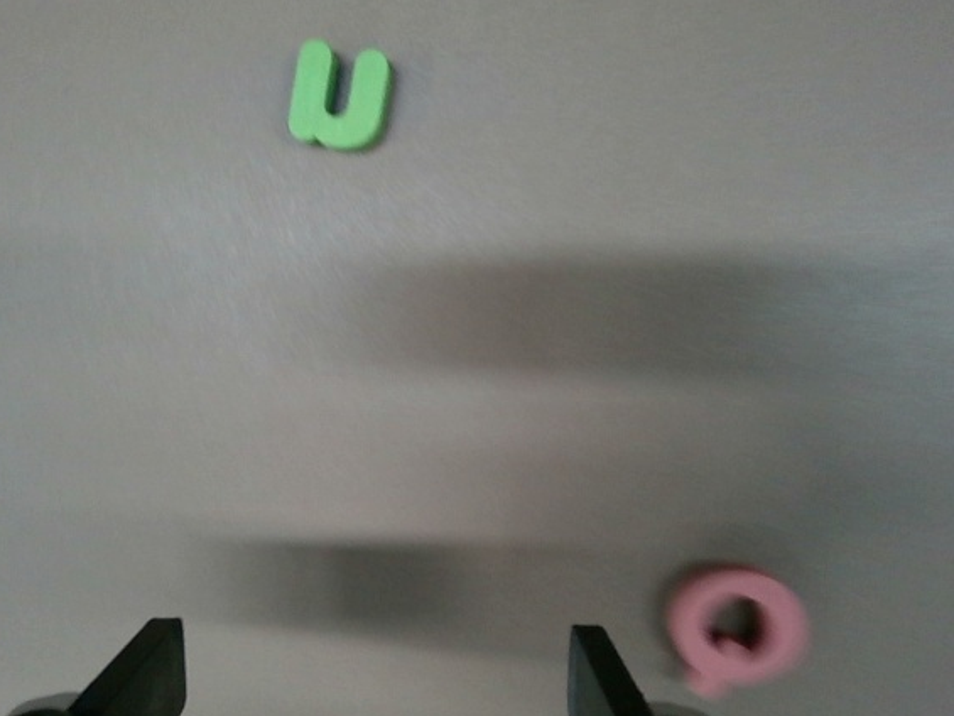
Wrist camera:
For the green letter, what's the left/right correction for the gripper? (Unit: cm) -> 0.7 cm to the left
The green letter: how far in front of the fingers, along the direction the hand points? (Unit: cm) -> 1.6 cm
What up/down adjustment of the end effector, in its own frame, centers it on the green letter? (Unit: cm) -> 13.3 cm up
